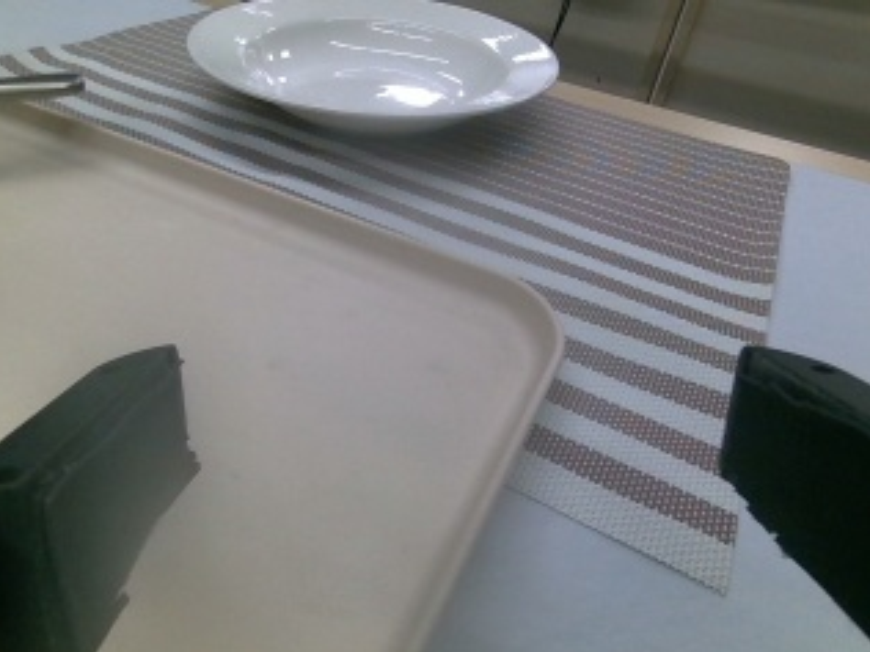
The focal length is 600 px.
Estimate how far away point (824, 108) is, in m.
1.101
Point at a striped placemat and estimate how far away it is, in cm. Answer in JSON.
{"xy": [623, 213], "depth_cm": 28.4}
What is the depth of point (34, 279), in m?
0.217
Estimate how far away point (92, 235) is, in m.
0.238
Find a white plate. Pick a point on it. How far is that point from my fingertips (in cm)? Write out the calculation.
Where the fingertips would meet: at (445, 364), depth: about 11.2 cm
White plate: at (373, 64), depth: about 38.9 cm
Forward = object depth - fingertip depth = 38.9 - 11.2 = 27.7 cm
Right of the fingertips: about -2.5 cm
Down from the fingertips: about -17.9 cm
Straight-line distance = sqrt(forward^2 + right^2 + down^2) = sqrt(27.7^2 + (-2.5)^2 + (-17.9)^2) = 33.1 cm
